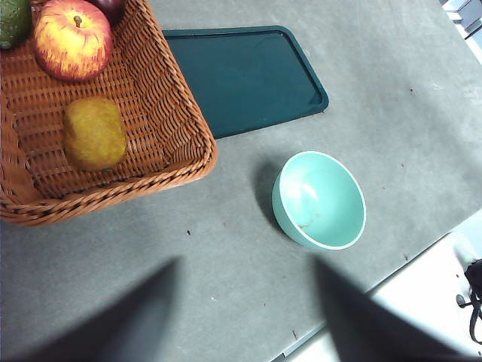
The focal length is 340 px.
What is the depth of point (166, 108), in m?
0.371
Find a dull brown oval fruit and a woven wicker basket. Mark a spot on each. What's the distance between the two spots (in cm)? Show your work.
Dull brown oval fruit: pixel (94, 135), depth ~ 30.2 cm
Woven wicker basket: pixel (170, 120), depth ~ 36.8 cm
Gap in the image plane ~ 5.8 cm
Depth gap = 36.8 - 30.2 = 6.6 cm
Straight-line distance = sqrt(gap in the image plane**2 + depth gap**2) = sqrt(5.8**2 + 6.6**2) = 8.8 cm
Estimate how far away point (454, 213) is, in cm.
58.5
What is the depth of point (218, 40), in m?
0.494
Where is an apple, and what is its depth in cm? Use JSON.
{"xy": [74, 39], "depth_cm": 30.8}
